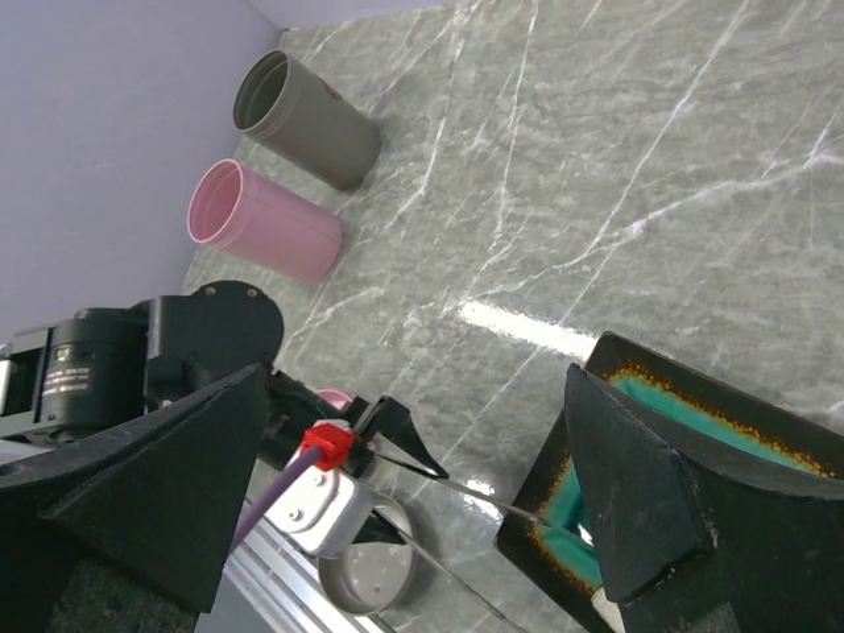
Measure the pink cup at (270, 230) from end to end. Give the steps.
True size ≈ 18.5 cm
Opposite edges: (195, 190), (331, 263)
Size in the image = √((331 − 195)² + (263 − 190)²) = 154 px
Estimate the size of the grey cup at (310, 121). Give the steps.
True size ≈ 18.7 cm
Opposite edges: (243, 81), (375, 160)
Size in the image = √((375 − 243)² + (160 − 81)²) = 154 px
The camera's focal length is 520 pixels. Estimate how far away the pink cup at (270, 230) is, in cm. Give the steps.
Distance from the camera = focal length × true size ÷ size in the image = 520 × 18.5 ÷ 154 = 62.5 cm
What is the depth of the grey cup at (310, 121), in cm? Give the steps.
Distance from the camera = focal length × true size ÷ size in the image = 520 × 18.7 ÷ 154 = 63.1 cm
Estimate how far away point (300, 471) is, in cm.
24.5
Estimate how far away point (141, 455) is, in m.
0.09
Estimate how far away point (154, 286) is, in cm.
90.3
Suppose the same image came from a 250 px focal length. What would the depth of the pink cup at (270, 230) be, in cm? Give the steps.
Distance from the camera = focal length × true size ÷ size in the image = 250 × 18.5 ÷ 154 = 30.0 cm
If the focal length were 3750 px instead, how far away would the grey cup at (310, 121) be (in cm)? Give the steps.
Distance from the camera = focal length × true size ÷ size in the image = 3750 × 18.7 ÷ 154 = 455.4 cm
